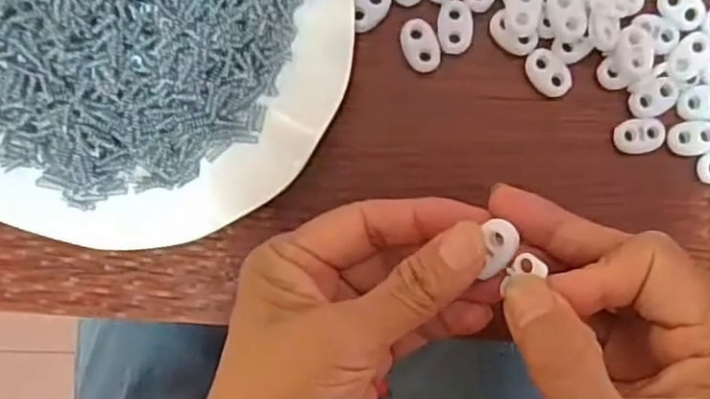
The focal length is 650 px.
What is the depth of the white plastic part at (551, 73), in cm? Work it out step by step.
Edge pixels: (528, 54), (567, 93)
Physical size ≈ 2.4 cm
Size in pixels = √((567 − 528)² + (93 − 54)²) = 55 px
Distance = focal length × physical size / size in pixels = 650 × 2.4 / 55 = 28.4 cm
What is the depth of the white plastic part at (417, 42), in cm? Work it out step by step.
Edge pixels: (411, 19), (429, 73)
Physical size ≈ 2.5 cm
Size in pixels = √((429 − 411)² + (73 − 19)²) = 57 px
Distance = focal length × physical size / size in pixels = 650 × 2.5 / 57 = 28.5 cm
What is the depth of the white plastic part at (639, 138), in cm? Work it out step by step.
Edge pixels: (612, 136), (665, 136)
Physical size ≈ 2.4 cm
Size in pixels = 665 − 612 = 53 px
Distance = focal length × physical size / size in pixels = 650 × 2.4 / 53 = 29.4 cm
